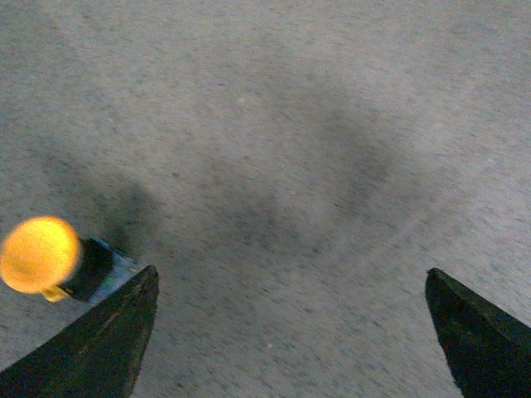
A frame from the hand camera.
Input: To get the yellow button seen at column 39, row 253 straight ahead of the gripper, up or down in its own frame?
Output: Down.
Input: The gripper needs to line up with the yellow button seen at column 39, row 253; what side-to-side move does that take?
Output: Left 4.7 in.
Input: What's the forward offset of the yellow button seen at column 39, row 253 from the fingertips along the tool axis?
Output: Approx. 2.0 in.
